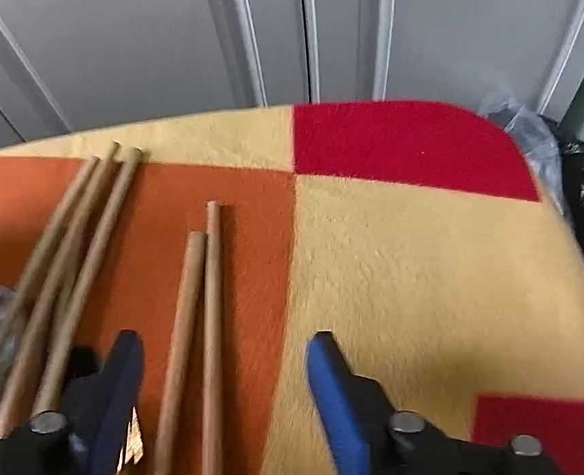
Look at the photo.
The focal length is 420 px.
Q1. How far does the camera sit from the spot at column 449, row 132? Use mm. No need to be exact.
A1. 211 millimetres

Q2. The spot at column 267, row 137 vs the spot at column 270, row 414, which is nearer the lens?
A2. the spot at column 270, row 414

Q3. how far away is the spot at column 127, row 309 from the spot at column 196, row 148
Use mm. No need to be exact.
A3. 92 millimetres

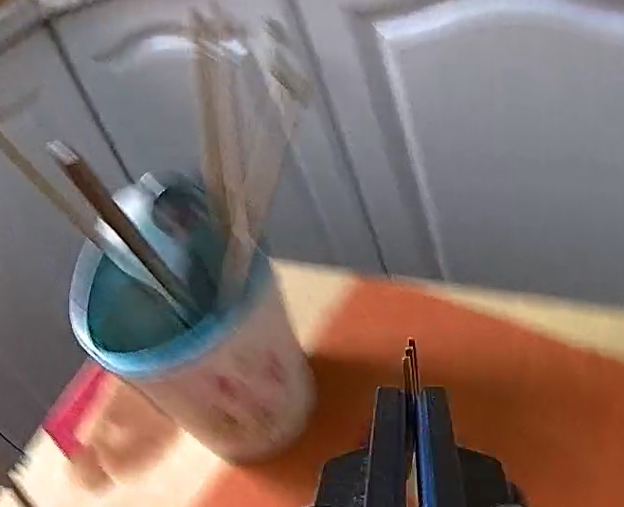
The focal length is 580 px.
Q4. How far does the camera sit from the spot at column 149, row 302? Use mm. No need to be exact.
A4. 356 millimetres

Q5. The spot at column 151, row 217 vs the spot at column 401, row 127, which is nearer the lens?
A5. the spot at column 151, row 217

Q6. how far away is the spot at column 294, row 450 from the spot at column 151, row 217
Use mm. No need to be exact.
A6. 169 millimetres

